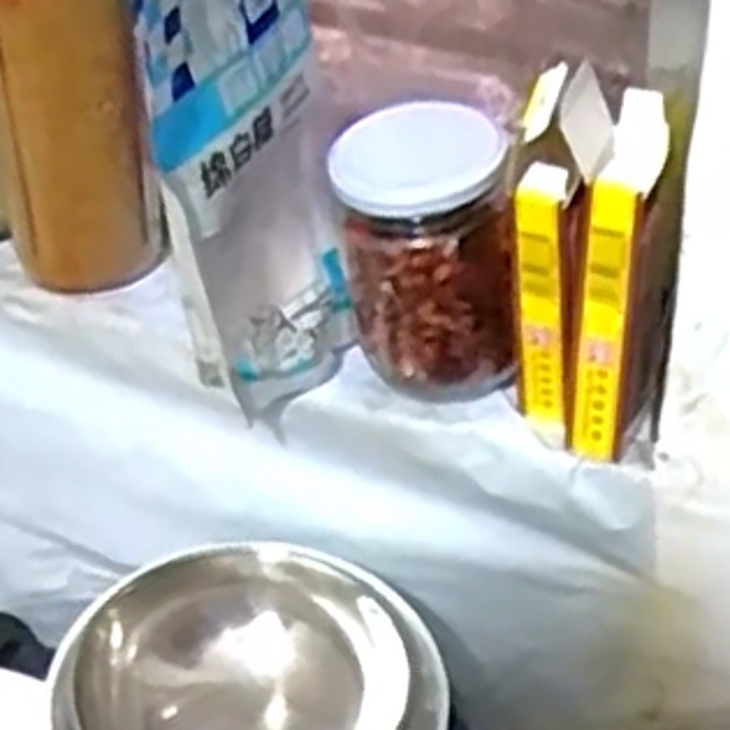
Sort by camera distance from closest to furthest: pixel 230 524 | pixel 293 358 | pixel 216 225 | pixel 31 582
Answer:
pixel 216 225 < pixel 293 358 < pixel 230 524 < pixel 31 582

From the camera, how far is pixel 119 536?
0.731 m

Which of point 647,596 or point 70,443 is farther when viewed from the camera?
point 70,443

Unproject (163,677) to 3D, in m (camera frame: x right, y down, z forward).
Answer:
(-0.085, 0.131, 0.587)

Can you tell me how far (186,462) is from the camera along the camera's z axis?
26.45 inches

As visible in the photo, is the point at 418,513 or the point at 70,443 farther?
the point at 70,443

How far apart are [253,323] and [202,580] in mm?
124

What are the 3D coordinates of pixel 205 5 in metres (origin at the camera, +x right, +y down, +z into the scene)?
(-0.057, -0.129, 0.497)

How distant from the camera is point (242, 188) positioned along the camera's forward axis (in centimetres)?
54.2

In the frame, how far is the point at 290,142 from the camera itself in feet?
1.897

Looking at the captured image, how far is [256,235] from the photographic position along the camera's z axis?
1.901 feet

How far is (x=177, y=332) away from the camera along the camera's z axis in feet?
2.129

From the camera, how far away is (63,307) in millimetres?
666

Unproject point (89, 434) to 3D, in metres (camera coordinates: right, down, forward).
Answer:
(-0.137, 0.035, 0.691)

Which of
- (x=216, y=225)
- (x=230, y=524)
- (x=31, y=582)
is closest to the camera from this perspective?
(x=216, y=225)

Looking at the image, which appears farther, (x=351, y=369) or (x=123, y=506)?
(x=123, y=506)

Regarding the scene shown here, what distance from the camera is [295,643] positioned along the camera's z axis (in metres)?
0.605

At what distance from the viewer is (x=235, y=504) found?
67.1 centimetres

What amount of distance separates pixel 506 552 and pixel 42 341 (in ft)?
0.804

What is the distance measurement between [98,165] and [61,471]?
16.6cm

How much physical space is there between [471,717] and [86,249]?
291mm

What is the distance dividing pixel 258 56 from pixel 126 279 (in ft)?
0.620

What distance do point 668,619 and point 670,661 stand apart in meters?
0.022
